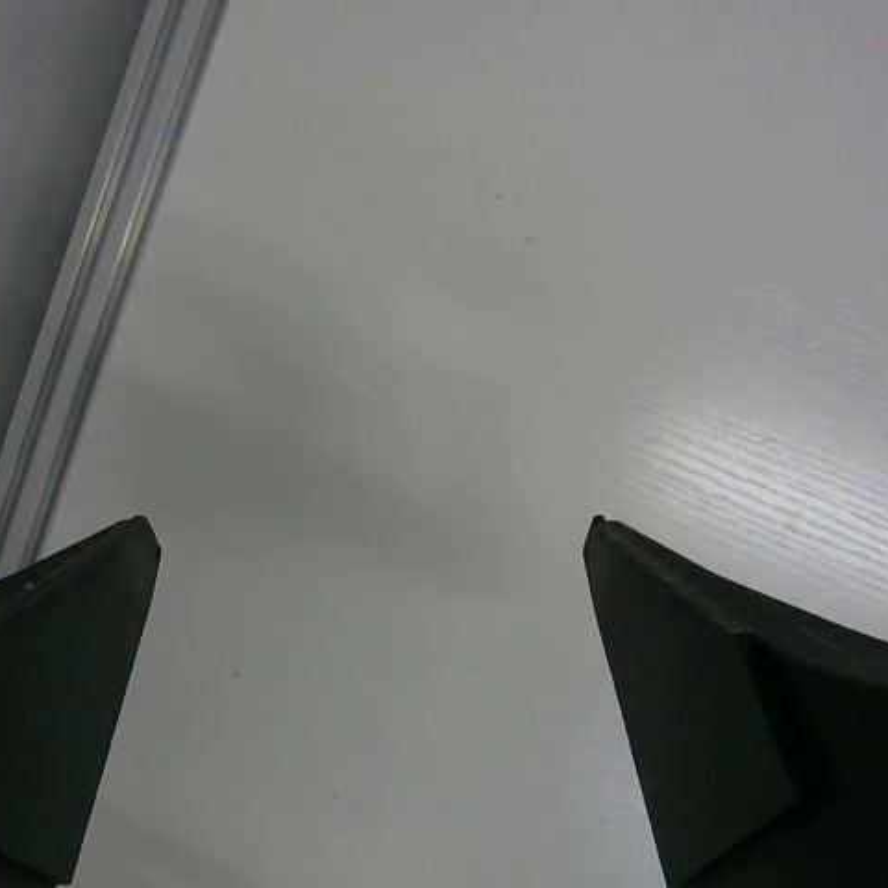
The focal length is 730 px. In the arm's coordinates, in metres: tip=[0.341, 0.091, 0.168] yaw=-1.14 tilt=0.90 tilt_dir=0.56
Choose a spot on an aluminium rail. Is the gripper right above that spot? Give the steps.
Aluminium rail: at (98, 276)
Going straight down, the gripper lands at: (441, 494)
Gap right in the picture ≈ -0.164 m
Gap up in the picture ≈ 0.103 m
Picture right, in the arm's axes = (cos(yaw), sin(yaw)) = (cos(-1.14), sin(-1.14)) = (0.418, -0.909)
Picture up, in the arm's axes = (-sin(yaw), cos(yaw)) = (0.909, 0.418)
Move = gap right × picture right + gap up × picture up = -0.164 × (0.418, -0.909) + 0.103 × (0.909, 0.418) = (0.025, 0.192) m
New position = tip + move = (0.341, 0.091) + (0.025, 0.192) = (0.366, 0.283) m
Distance to move = √(0.025² + 0.192²) = 0.194 m
Lined up (within 0.02 m)? 0.194 ≥ 0.02, so no
